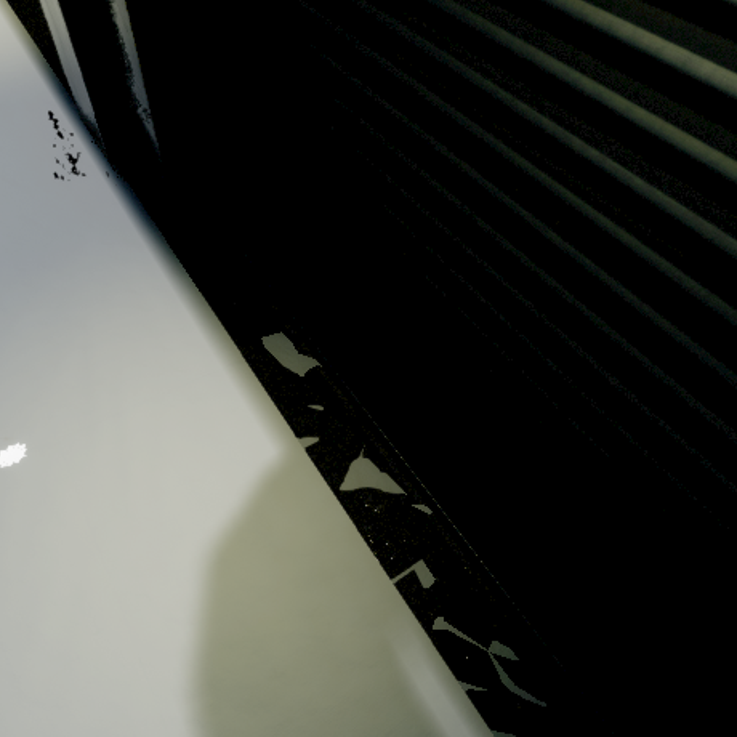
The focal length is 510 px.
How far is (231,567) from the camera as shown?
107 inches

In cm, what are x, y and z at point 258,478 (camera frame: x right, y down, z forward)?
(-67, 66, 305)

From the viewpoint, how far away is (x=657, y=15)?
3.78 ft

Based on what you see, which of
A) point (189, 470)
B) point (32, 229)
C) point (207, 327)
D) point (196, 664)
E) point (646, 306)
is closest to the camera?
point (646, 306)

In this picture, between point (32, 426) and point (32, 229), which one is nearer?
point (32, 426)

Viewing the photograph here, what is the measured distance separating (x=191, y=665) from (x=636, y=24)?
2926 mm

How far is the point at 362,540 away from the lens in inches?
114

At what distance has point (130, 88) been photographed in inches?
152

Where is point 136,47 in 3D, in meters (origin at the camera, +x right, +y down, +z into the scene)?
(-1.51, -2.08, 3.30)

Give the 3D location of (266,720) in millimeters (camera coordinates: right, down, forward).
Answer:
(-475, 1622, 2331)

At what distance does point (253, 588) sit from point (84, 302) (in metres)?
2.46

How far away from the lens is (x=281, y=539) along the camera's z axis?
9.31 feet

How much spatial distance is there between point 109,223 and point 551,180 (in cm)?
391

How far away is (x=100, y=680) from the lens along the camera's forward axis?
2.35 meters

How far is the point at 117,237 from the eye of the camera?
4.16 metres

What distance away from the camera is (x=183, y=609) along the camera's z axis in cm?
257

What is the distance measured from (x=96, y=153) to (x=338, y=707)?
5.06 meters

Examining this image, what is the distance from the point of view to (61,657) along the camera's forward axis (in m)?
2.39

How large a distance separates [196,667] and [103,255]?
311cm

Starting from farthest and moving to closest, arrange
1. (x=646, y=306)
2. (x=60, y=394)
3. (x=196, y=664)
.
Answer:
(x=60, y=394), (x=196, y=664), (x=646, y=306)

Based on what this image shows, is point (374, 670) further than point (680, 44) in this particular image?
Yes

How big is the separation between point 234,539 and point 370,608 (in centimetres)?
83
